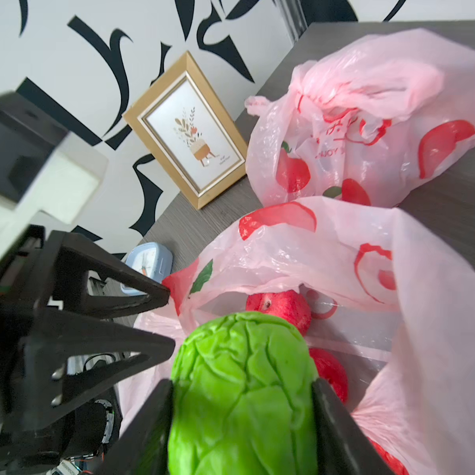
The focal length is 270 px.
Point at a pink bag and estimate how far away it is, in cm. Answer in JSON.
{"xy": [381, 113], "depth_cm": 22.2}
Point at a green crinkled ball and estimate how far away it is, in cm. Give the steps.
Location: (244, 371)
Endpoints: (173, 393), (311, 393)
Apparent size = 311 - 173 = 138 px
Real size ≈ 4.1 cm
Distance from the camera = focal length * real size / apparent size = 270 * 4.1 / 138 = 8.0 cm
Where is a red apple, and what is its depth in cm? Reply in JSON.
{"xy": [286, 304], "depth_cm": 24.6}
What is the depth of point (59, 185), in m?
0.108
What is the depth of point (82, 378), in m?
0.158
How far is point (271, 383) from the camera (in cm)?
7.5
